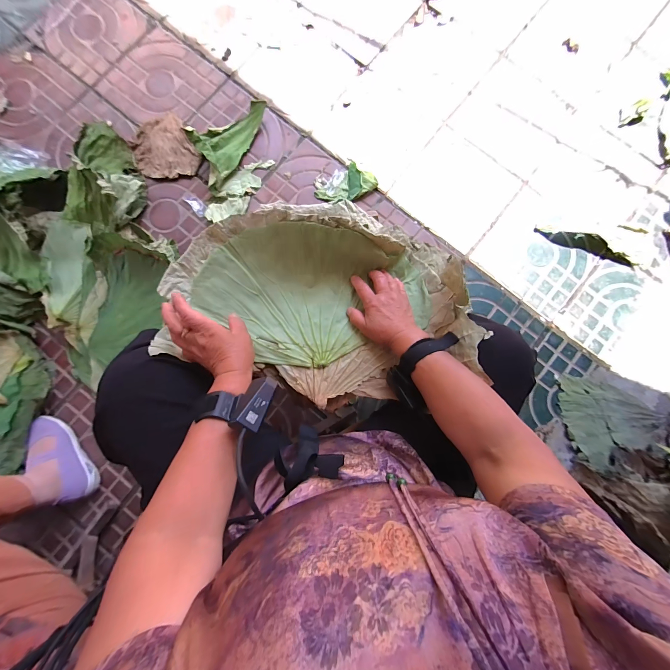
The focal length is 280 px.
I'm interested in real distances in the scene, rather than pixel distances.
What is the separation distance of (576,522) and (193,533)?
0.312 m

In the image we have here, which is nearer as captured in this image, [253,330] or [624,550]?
[624,550]

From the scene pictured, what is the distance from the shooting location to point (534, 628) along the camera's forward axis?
16.3cm

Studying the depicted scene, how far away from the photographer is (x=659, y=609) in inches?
6.51

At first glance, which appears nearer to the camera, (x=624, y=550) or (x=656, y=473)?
(x=624, y=550)

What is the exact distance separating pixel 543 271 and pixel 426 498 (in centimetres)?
82.8

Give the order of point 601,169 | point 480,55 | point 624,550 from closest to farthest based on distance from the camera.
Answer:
1. point 624,550
2. point 601,169
3. point 480,55

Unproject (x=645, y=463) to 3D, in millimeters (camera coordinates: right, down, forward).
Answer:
(754, 312, 687)

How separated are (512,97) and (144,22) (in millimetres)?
1286

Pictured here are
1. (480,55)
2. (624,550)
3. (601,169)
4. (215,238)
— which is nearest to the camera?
(624,550)

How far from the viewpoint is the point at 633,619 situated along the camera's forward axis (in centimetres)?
16.0

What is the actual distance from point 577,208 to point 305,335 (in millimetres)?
885

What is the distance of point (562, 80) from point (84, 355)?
171.4 centimetres

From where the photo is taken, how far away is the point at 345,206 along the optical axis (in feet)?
1.658

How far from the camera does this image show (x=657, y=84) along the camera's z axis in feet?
2.902

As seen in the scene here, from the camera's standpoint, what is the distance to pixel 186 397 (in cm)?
41.5

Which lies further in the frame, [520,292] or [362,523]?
[520,292]

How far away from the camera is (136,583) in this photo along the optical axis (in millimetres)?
207

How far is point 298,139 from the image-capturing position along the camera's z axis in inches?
35.64

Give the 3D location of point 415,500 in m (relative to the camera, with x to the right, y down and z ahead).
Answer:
(0.068, 0.140, 0.240)

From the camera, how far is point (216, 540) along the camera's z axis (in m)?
0.269

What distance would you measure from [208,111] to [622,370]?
144.4 cm

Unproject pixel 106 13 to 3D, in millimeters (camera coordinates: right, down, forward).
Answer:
(-815, -1146, 1011)
